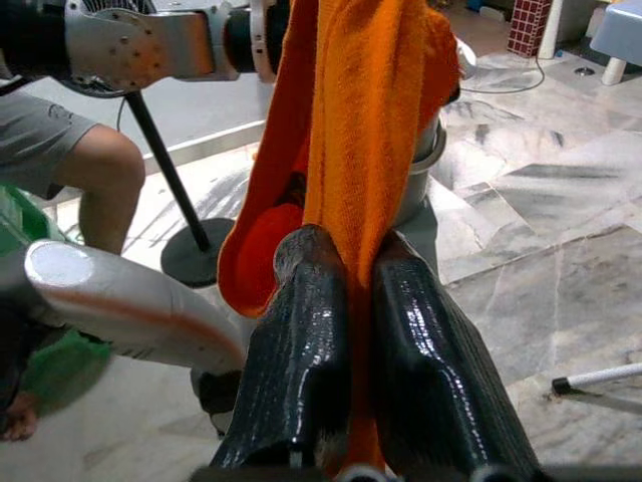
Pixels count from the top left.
pixel (99, 218) compared to pixel (349, 257), nearer: pixel (349, 257)
pixel (365, 35) compared to pixel (75, 293), nearer: pixel (365, 35)
pixel (562, 276) compared to pixel (121, 83), nearer: pixel (121, 83)
pixel (603, 31) z-depth (inches): 17.9
